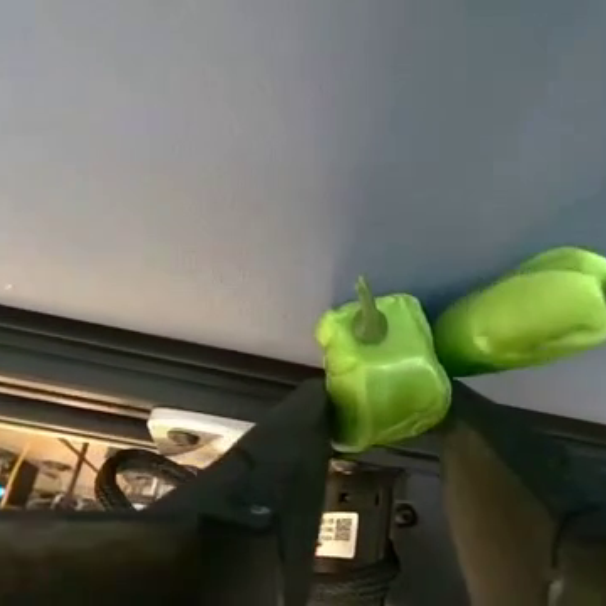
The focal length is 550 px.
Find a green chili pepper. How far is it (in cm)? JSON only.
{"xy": [532, 312], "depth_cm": 9.1}
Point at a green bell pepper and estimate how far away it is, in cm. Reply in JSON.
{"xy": [381, 366], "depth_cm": 9.1}
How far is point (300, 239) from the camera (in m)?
0.10
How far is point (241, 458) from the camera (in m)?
0.07
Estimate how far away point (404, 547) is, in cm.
14.5
